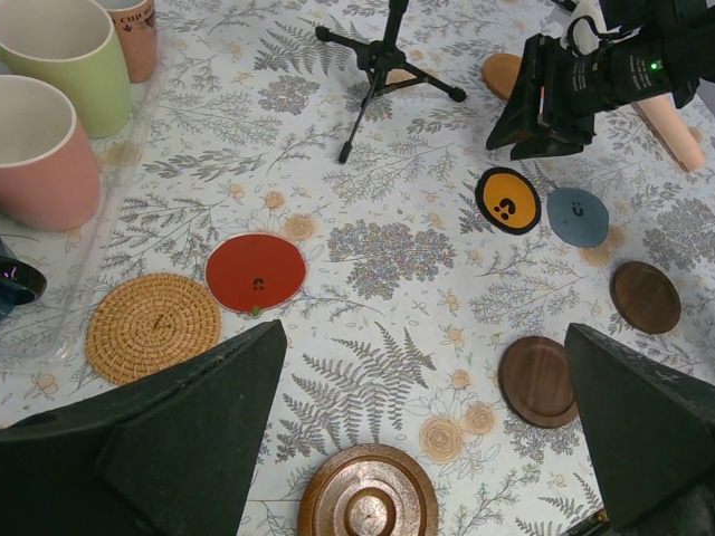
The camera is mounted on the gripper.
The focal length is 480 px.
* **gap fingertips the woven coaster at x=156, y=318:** 330 mm.
